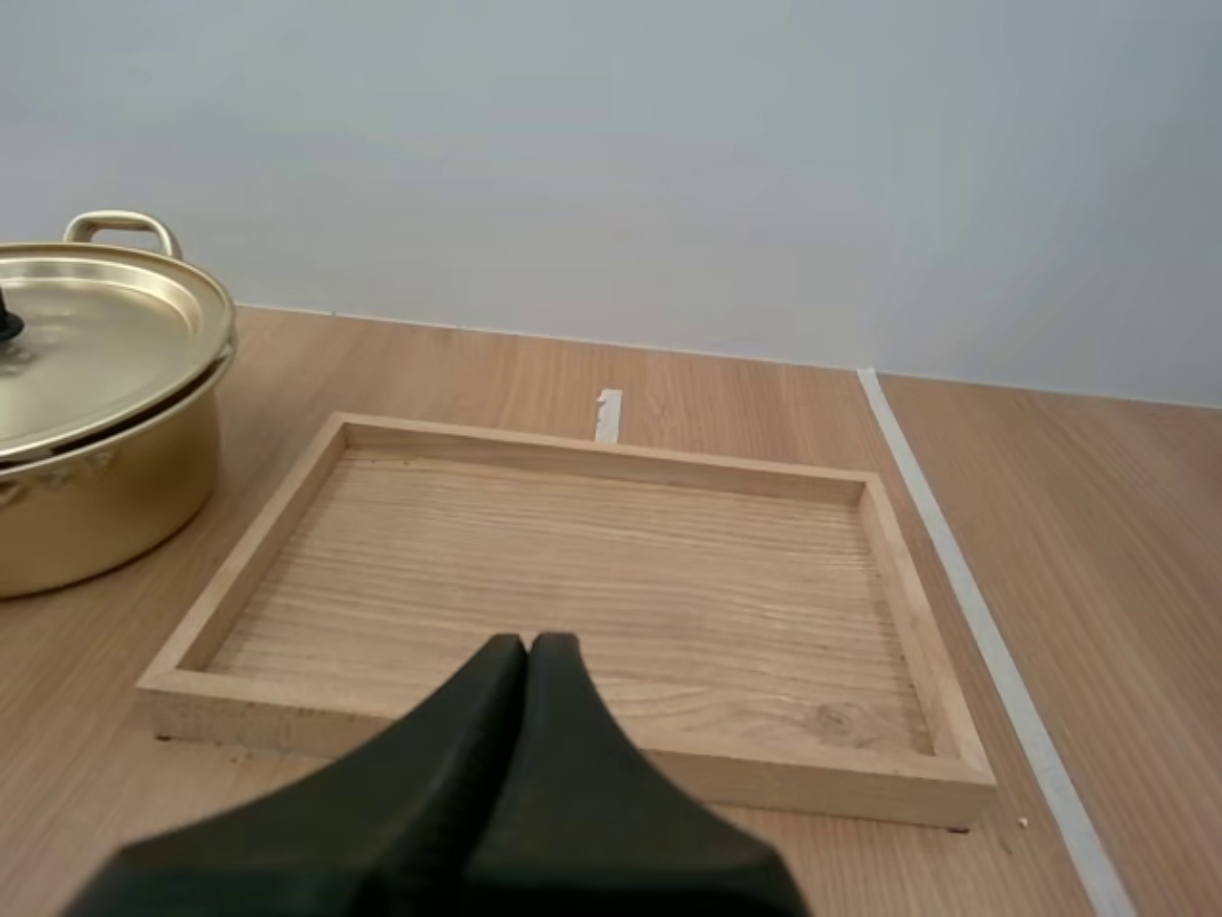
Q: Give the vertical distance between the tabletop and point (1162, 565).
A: 0.000m
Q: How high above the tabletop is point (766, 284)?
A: 0.052m
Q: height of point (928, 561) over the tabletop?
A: 0.000m
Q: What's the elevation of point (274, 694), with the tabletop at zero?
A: 0.024m
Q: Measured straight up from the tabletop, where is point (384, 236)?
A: 0.056m
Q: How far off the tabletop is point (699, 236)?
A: 0.076m
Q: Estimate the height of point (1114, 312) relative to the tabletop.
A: 0.058m
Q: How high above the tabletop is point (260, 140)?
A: 0.106m
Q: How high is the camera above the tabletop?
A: 0.220m
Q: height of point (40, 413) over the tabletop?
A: 0.072m
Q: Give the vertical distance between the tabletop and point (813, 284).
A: 0.055m
